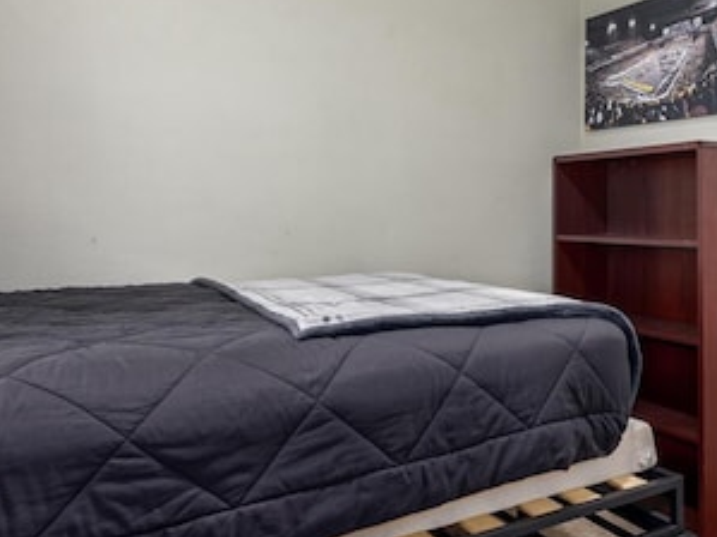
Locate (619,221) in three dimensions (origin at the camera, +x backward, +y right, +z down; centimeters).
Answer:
(-309, 120, -21)

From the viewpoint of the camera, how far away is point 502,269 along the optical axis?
3210mm

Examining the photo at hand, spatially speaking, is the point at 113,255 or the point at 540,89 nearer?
the point at 113,255

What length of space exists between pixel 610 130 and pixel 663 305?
0.86m

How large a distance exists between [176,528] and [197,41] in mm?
1901

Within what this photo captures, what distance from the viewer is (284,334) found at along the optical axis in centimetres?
152

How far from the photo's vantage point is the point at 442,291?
2100mm

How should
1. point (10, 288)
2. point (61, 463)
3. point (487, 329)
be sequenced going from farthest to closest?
point (10, 288)
point (487, 329)
point (61, 463)

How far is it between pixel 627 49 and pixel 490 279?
121 cm

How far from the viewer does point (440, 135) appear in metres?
3.07

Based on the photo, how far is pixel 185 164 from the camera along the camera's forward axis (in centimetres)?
272

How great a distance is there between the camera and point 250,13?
2755 millimetres

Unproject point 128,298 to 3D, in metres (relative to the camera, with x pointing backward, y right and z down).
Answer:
(-2.31, -0.65, 0.08)

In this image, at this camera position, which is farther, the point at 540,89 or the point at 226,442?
the point at 540,89

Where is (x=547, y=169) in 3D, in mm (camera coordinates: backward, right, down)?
(-3262, 908, -475)

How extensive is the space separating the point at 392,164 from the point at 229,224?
699 millimetres

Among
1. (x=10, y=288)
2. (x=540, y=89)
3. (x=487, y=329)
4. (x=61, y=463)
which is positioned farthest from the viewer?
(x=540, y=89)

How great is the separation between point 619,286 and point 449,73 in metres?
1.23

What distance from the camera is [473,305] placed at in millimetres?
1770

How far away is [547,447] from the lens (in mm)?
1553

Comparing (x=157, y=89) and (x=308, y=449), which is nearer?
(x=308, y=449)

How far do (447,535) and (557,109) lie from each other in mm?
2292

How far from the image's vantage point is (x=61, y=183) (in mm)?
2593
